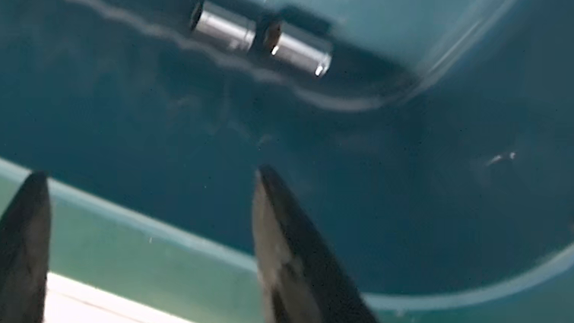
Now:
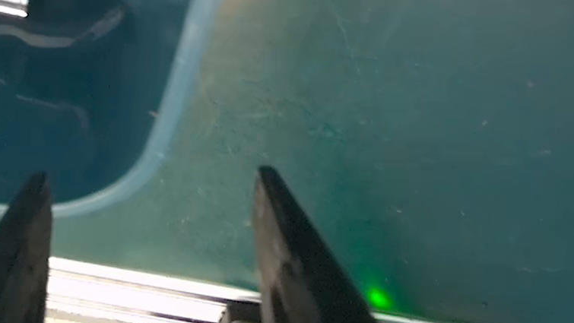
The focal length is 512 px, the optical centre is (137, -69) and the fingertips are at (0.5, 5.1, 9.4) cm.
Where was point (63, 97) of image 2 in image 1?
[308, 160]
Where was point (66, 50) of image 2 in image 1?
[335, 113]
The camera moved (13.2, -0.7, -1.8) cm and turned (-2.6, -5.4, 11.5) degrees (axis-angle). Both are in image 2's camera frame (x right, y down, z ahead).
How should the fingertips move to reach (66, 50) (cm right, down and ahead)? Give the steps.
Same point in image 1: (335, 113)
Lens distortion: small
Without the rotation = (335, 113) rotated by (2.6, 5.4, -11.5) degrees = (421, 46)
Disparity in x = 421 - 66 = 355 px
Pixels from centre = 421 - 137 = 284 px
Depth = (focal length * move right - pixels from centre * move ahead) / disparity = (512 * 13.2 - 284 * (-1.8)) / 355 = (6758.4 - (-511.2)) / 355 = 7269.6 / 355 = 20.5 cm
Right of the camera: about -2.8 cm
Down from the camera: about 4.5 cm
Offset = (right, down, depth) - fingertips = (-2.8, 4.5, 20.5) - (0.5, 5.1, 9.4) = (-3.3, -0.6, 11.1) cm
Would the fingertips close on that exact spot? no
